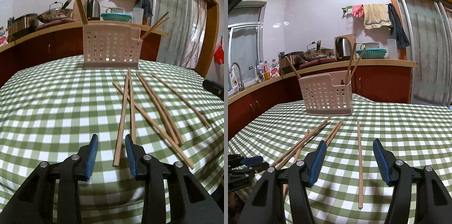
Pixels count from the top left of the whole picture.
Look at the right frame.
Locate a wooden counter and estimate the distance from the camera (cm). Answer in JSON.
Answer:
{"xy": [331, 65], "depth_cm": 68.1}

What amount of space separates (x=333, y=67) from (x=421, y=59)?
125.2 centimetres

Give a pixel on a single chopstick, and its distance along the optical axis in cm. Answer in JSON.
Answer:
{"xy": [360, 161], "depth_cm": 18.3}

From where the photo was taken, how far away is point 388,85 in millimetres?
616

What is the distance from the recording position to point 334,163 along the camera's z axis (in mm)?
190

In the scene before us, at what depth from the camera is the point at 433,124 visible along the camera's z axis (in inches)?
9.04

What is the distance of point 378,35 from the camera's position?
2.929 ft

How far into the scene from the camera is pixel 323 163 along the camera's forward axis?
0.191 m

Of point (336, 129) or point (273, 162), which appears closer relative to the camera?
point (273, 162)

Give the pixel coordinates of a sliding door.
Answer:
[434, 60]

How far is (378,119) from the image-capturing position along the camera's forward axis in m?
0.310

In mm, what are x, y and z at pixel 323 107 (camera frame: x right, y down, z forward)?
(-58, -14, 371)

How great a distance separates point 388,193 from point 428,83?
1.616m

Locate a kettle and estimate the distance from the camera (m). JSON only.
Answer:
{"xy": [343, 48], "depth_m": 0.754}

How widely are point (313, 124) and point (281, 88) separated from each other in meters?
0.822

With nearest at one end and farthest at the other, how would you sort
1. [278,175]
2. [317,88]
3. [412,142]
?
1. [278,175]
2. [412,142]
3. [317,88]

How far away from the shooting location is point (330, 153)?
217 millimetres

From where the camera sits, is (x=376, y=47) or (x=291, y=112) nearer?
(x=291, y=112)

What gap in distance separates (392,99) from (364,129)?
1.599ft

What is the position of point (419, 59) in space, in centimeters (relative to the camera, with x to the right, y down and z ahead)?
(104.6, -74.2, 100.0)

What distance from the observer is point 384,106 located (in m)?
0.386
